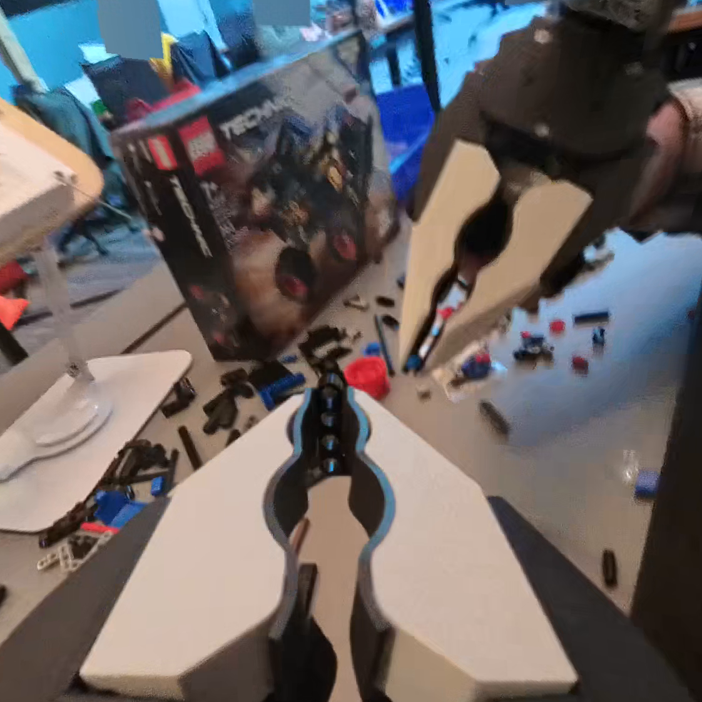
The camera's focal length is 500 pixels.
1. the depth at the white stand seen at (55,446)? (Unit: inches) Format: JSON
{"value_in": 16}
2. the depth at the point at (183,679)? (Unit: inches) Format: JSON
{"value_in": 2}
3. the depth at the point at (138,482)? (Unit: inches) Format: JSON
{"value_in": 14}
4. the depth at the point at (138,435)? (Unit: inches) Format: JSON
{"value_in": 16}
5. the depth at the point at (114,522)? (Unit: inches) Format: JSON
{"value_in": 13}
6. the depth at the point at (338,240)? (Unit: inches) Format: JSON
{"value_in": 21}
